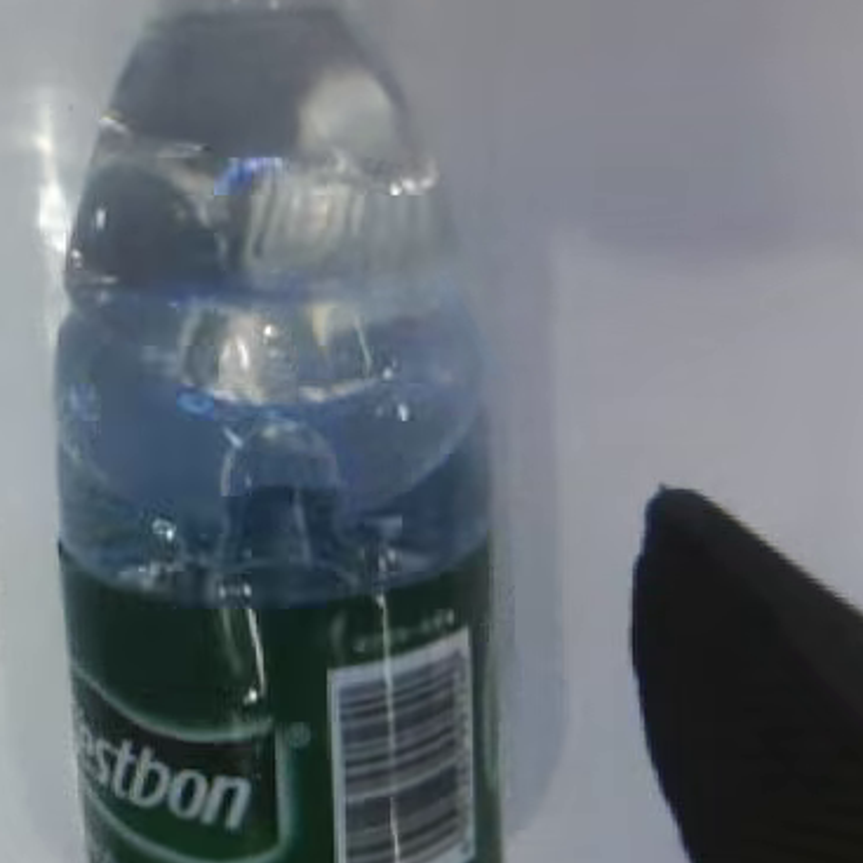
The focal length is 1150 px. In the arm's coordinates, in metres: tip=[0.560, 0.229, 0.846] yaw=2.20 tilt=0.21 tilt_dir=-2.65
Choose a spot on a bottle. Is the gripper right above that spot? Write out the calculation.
Bottle: at (271, 377)
Spot straight below the gripper: (303, 492)
Gap right in the picture ≈ -0.004 m
Gap up in the picture ≈ 0.013 m
Picture right, in the arm's axes = (cos(yaw), sin(yaw)) = (cos(2.20), sin(2.20)) = (-0.589, 0.808)
Picture up, in the arm's axes = (-sin(yaw), cos(yaw)) = (-0.808, -0.589)
Move = gap right * picture right + gap up * picture up = -0.004 * (-0.589, 0.808) + 0.013 * (-0.808, -0.589) = (-0.008, -0.011) m
New position = tip + move = (0.560, 0.229) + (-0.008, -0.011) = (0.552, 0.218) m
Length of the move = sqrt((-0.008)^2 + (-0.011)^2) = 0.014 m
Lined up (within 0.02 m)? 0.014 < 0.02, so yes
